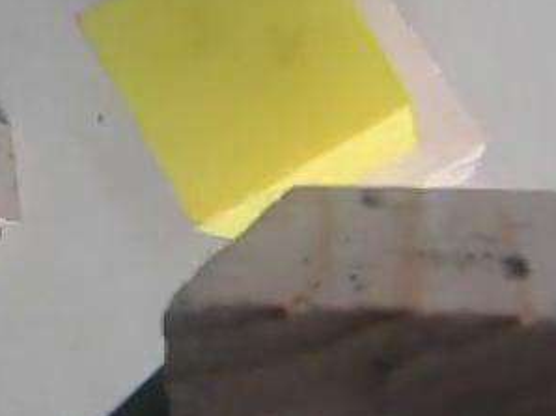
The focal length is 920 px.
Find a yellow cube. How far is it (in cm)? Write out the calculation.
Pixel: (245, 60)
Opposite edges: (146, 137), (360, 16)
Size in pixels = √((360 - 146)² + (137 - 16)²) = 246 px
Physical size ≈ 5.9 cm
Depth = focal length × physical size / size in pixels = 920 × 5.9 / 246 = 22.1 cm
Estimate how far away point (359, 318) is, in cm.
9.0
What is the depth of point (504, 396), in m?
0.090
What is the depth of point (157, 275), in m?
0.356
